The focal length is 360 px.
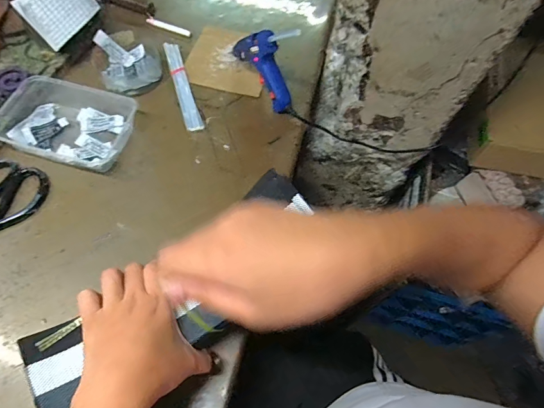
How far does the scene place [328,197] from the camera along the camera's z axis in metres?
0.809

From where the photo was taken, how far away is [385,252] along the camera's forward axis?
0.198 metres

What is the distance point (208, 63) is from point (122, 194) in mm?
275

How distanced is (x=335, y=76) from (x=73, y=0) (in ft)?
1.370

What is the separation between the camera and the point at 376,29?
1.581ft

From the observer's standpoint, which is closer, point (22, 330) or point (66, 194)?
point (22, 330)

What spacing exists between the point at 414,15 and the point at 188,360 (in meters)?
0.454

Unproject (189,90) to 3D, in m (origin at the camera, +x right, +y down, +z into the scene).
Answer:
(-0.126, -0.167, 0.541)

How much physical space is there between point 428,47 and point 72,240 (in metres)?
0.503

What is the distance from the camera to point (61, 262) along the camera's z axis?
404 mm

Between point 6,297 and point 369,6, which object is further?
point 369,6

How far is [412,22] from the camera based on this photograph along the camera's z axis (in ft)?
1.523

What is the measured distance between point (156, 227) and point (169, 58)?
0.297 metres

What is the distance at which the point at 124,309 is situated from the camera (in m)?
0.278

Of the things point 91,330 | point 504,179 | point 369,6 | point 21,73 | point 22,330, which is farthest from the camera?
point 504,179

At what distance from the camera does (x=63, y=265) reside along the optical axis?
0.403 meters

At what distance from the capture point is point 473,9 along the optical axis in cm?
43.8

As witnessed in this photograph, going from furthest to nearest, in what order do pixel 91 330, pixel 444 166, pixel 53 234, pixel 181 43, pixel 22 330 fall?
pixel 444 166
pixel 181 43
pixel 53 234
pixel 22 330
pixel 91 330

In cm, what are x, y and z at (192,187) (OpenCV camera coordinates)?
(-10.6, -2.0, 46.7)

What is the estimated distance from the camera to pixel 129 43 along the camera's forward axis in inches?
22.60

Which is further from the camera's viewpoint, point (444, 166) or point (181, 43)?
point (444, 166)

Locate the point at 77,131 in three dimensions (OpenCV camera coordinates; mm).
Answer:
(-280, -102, 496)

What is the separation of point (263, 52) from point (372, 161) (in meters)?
0.286
